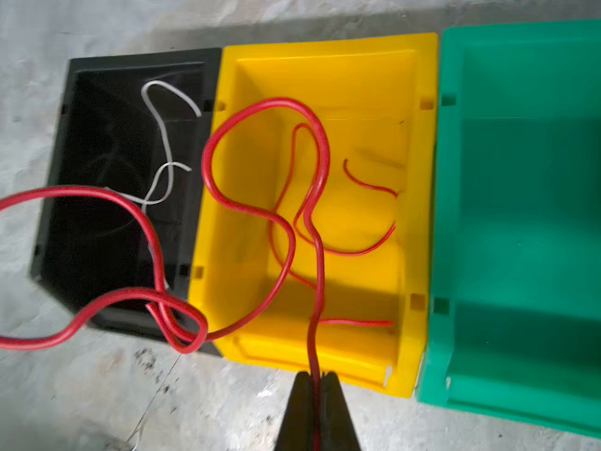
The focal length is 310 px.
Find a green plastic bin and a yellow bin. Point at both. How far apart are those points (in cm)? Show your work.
Green plastic bin: pixel (586, 317), depth ≈ 18.4 cm
Yellow bin: pixel (365, 82), depth ≈ 18.4 cm
Gap across the image ≈ 18.5 cm
Depth gap = 18.4 - 18.4 = 0.0 cm
Straight-line distance = √(gap across the image² + depth gap²) = √(18.5² + 0.0²) = 18.5 cm
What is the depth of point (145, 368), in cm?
25.7
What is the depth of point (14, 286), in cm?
30.6
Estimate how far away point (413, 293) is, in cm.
13.9
